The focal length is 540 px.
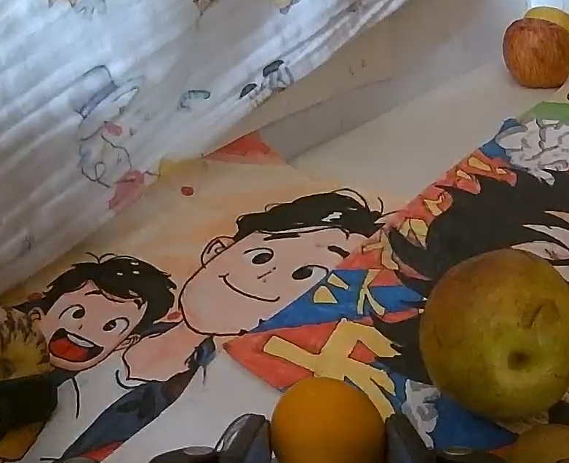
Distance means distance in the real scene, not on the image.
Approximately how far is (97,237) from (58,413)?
112 millimetres

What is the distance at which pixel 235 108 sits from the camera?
0.306 metres

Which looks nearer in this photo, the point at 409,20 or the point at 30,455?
the point at 30,455

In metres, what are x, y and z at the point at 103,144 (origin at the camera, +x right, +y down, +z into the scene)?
(-0.090, -0.045, 0.259)

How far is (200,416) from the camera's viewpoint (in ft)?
0.608

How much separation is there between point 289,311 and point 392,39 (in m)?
0.260

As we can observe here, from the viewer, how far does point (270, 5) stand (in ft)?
0.993

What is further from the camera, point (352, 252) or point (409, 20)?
point (409, 20)

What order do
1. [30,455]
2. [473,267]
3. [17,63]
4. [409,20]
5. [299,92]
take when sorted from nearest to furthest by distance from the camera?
[473,267], [30,455], [17,63], [299,92], [409,20]

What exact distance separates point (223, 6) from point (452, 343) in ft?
0.729

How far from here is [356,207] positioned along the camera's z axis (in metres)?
0.295

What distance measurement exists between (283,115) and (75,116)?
15.1 cm

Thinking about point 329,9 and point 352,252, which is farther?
point 329,9

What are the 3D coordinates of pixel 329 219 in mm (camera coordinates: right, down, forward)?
(24, -7, 292)

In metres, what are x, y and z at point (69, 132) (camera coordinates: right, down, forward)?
(-0.103, -0.049, 0.244)

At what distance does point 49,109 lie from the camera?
23.4 cm

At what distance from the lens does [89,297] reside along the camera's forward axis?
0.890ft

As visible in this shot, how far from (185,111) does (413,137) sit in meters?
0.160

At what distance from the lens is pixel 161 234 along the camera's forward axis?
0.302 meters

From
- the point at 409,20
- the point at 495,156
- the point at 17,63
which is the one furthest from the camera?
the point at 409,20

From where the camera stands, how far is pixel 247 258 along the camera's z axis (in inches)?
10.91

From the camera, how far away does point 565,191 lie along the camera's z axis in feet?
0.883

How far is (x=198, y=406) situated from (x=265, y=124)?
205 mm
